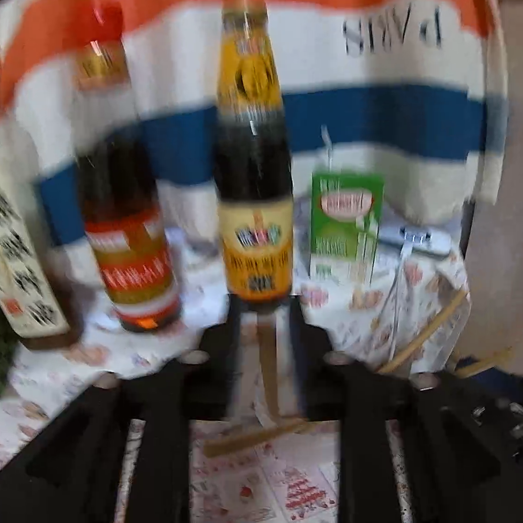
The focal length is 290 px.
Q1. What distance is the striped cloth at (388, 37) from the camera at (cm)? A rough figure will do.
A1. It's 19 cm away.

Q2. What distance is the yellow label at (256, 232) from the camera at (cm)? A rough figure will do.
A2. It's 21 cm away.

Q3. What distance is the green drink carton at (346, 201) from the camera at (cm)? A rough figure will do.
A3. It's 25 cm away.

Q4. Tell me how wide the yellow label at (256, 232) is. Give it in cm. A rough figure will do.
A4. Roughly 5 cm.

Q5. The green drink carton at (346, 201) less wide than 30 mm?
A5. no

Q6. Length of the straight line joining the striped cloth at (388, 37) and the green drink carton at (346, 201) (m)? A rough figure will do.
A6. Roughly 0.16 m.

